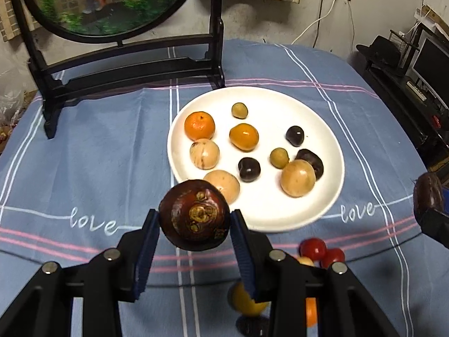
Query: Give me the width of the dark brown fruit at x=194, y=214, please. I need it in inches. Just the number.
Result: 1.5
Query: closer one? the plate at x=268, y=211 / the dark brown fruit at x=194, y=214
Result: dark brown fruit
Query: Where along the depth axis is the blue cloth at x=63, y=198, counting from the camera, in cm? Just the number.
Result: 26.2
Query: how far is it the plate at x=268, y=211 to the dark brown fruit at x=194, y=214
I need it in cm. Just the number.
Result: 16.8
